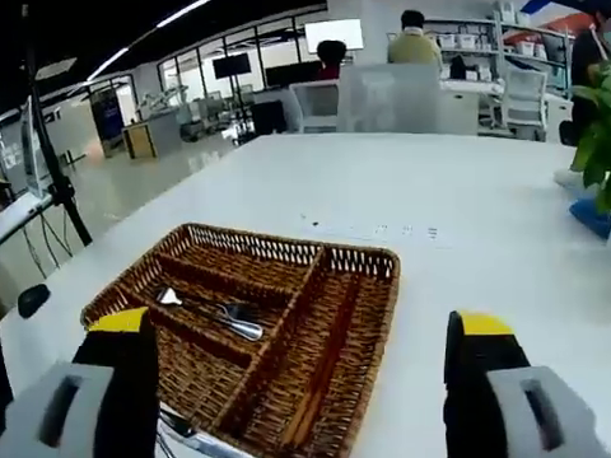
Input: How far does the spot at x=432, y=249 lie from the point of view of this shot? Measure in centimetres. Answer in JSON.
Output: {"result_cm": 37.7}
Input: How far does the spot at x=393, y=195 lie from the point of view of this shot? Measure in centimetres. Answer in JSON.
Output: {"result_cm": 51.9}
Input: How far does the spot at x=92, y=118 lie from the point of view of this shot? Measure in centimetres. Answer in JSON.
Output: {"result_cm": 432.7}
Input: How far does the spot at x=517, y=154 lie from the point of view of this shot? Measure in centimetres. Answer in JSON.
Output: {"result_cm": 60.6}
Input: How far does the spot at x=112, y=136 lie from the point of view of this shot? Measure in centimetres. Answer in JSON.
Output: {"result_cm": 486.1}
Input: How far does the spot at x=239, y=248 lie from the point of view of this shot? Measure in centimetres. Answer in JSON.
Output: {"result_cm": 41.0}
